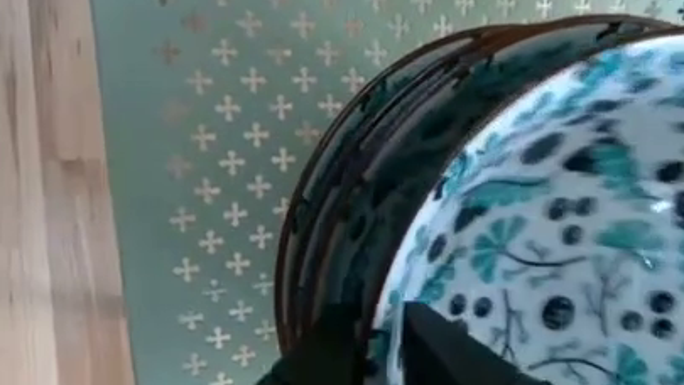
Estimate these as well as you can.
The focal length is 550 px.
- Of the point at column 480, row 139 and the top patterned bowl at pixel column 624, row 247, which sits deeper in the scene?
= top patterned bowl at pixel column 624, row 247
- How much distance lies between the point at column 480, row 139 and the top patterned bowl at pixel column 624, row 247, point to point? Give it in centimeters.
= 8.2
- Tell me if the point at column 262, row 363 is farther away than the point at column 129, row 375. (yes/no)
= No.
